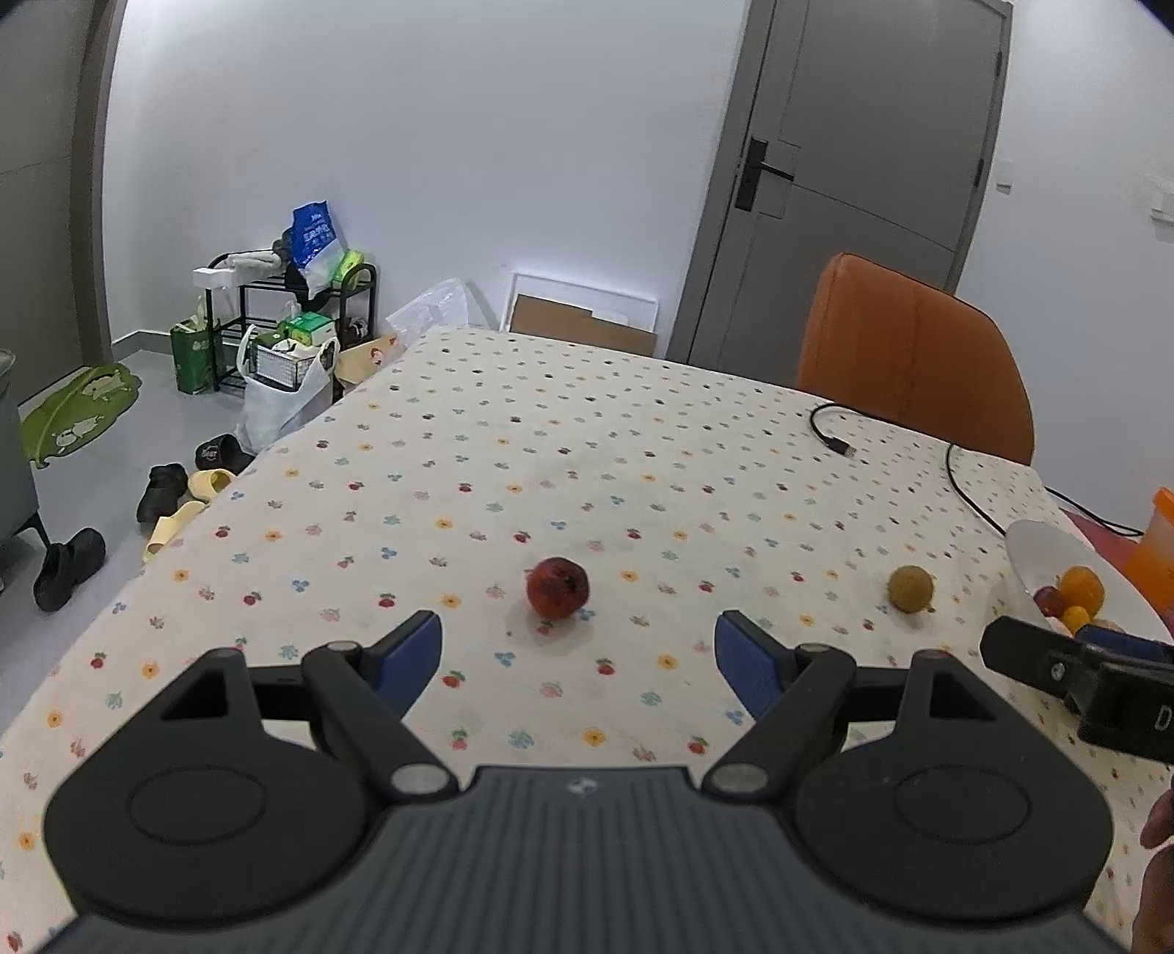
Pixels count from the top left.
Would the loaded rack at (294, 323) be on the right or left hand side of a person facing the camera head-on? right
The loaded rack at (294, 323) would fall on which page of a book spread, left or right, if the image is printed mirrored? right
